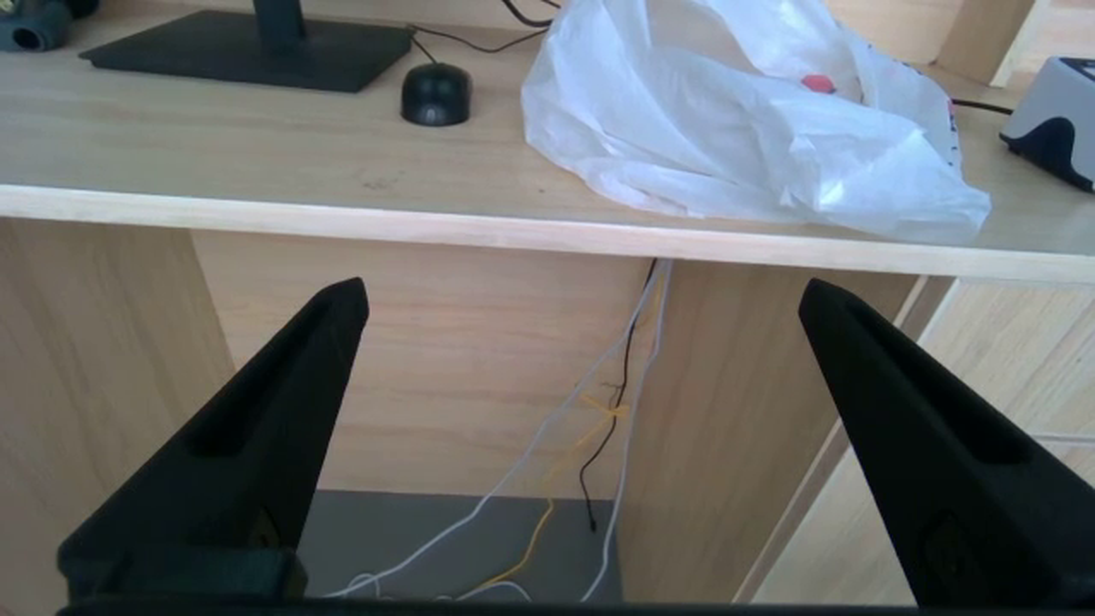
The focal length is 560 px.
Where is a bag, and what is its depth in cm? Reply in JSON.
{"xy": [721, 108], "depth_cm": 26.5}
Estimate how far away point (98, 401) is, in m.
0.667
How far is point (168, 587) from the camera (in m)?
0.061
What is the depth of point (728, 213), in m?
0.310
